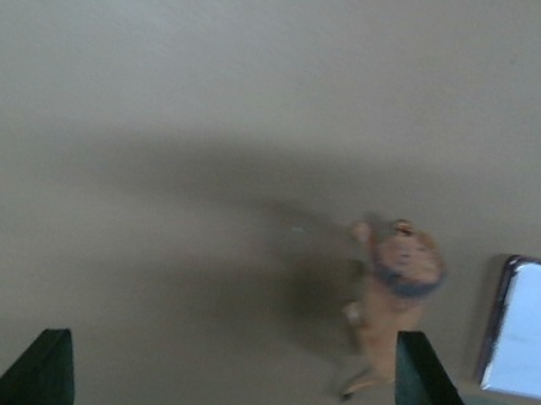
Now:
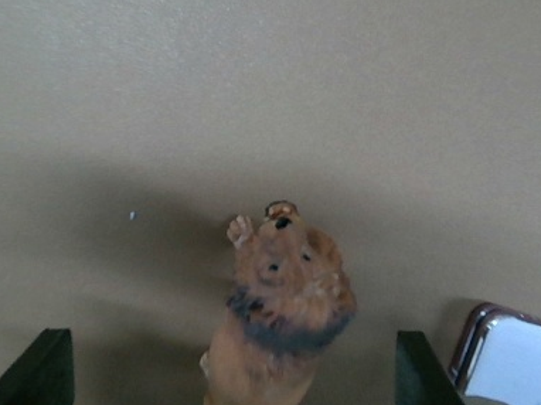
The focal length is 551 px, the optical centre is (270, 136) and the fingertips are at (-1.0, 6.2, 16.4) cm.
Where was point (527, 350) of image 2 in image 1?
out of view
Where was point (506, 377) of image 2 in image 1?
[529, 299]
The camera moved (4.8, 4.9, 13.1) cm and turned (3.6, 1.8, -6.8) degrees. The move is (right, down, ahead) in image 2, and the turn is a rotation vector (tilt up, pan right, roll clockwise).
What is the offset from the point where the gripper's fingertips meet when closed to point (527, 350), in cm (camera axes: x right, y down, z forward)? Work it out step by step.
In image 1: out of view, so can't triangulate
Depth ≈ 20.5 cm
Right of the camera ≈ 9.7 cm
Down from the camera ≈ 8.1 cm
From the fingertips = (right, down, depth) − fingertips = (9.7, 8.1, 20.5) − (-1.0, 6.2, 16.4) = (10.7, 1.9, 4.1) cm
Between the fingers? no
